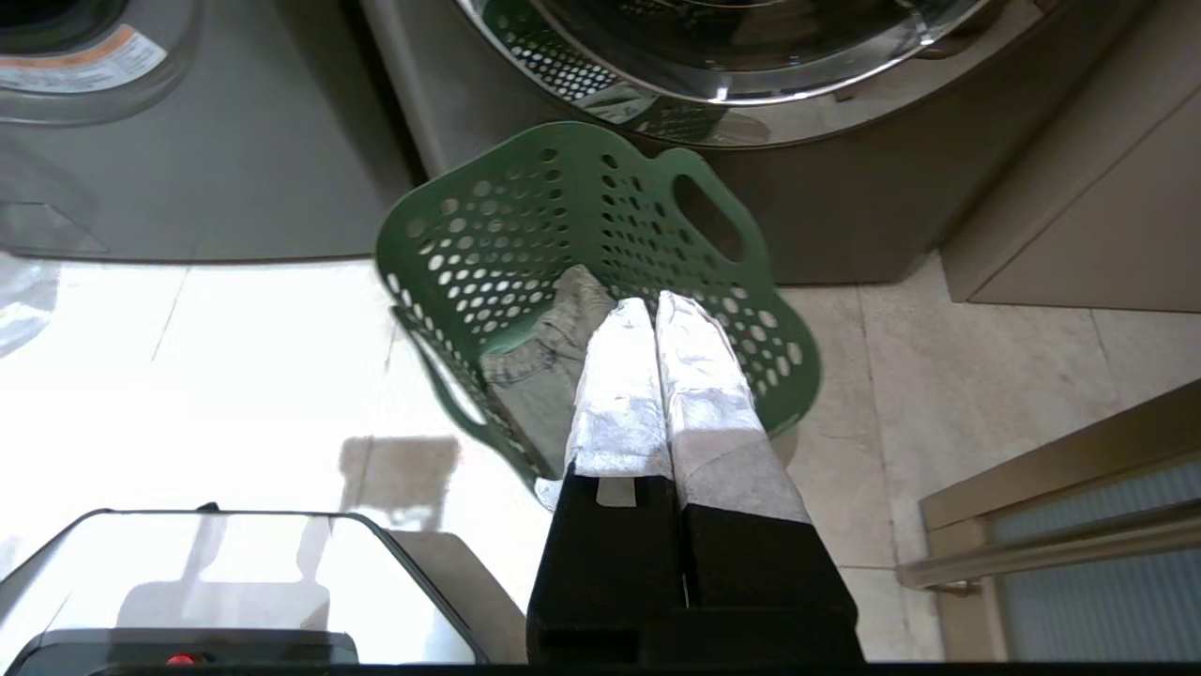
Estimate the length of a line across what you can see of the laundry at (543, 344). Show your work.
Actual span ≈ 21.6 cm
Edge pixels: (517, 426), (567, 270)
Span in the image = √((567 - 517)² + (426 - 270)²) = 164 px
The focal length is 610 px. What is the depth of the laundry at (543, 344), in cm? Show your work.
Distance from the camera = focal length · actual span / span in the image = 610 · 21.6 / 164 = 80.3 cm
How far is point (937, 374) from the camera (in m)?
0.849
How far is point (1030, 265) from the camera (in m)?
0.789
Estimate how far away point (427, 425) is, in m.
0.803
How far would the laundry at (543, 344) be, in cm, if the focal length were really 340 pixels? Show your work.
Distance from the camera = focal length · actual span / span in the image = 340 · 21.6 / 164 = 44.8 cm
